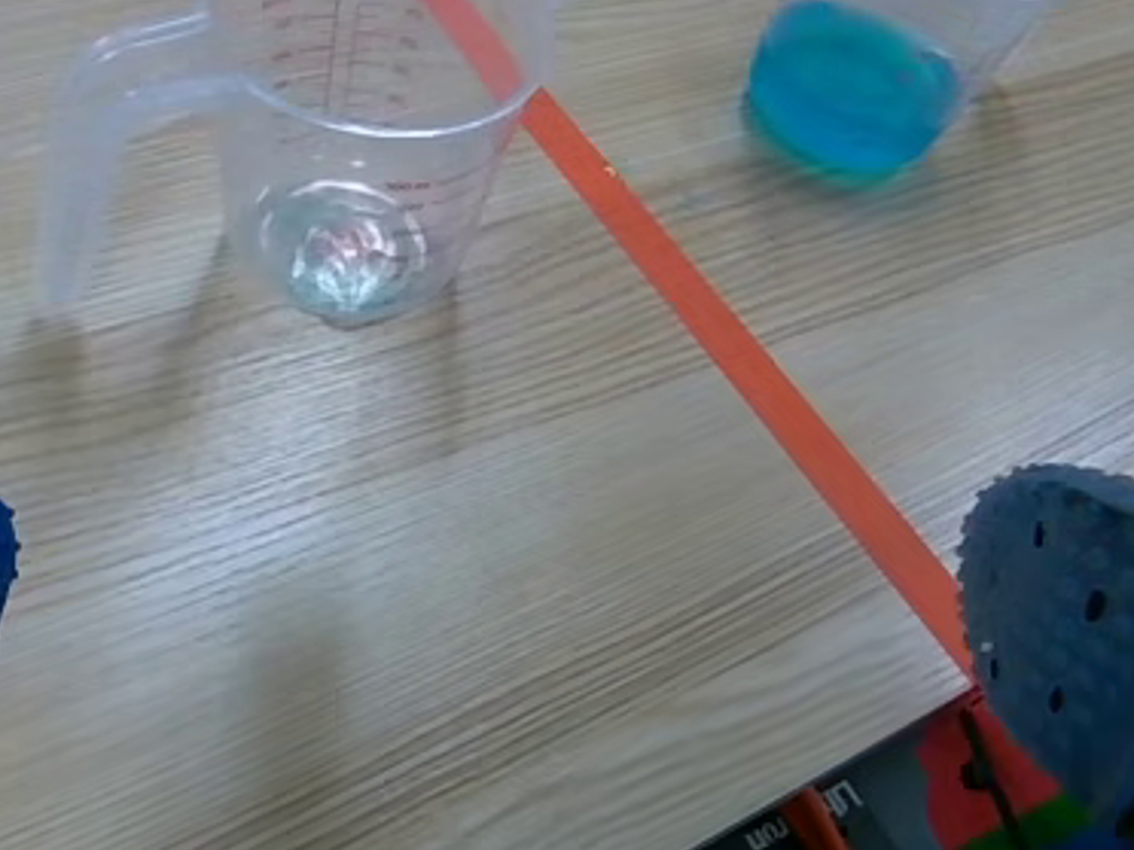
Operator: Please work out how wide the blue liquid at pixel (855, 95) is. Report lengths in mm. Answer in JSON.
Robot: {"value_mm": 72}
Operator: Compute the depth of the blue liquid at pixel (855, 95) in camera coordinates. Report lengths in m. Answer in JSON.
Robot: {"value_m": 0.422}
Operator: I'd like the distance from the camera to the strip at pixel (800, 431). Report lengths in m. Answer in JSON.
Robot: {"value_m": 0.375}
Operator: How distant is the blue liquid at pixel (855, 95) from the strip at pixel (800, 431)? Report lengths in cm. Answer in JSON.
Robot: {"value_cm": 13.5}
